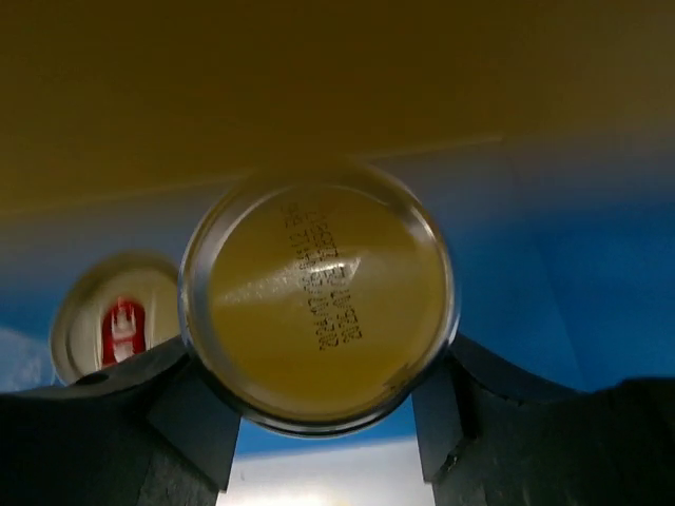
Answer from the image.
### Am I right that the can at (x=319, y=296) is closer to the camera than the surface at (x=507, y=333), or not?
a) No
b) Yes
b) Yes

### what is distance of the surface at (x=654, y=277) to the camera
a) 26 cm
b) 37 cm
a) 26 cm

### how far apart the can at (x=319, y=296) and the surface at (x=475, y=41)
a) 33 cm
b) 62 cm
a) 33 cm

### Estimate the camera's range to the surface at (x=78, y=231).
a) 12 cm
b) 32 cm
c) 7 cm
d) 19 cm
b) 32 cm

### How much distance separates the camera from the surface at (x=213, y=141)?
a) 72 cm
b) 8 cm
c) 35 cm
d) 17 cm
c) 35 cm

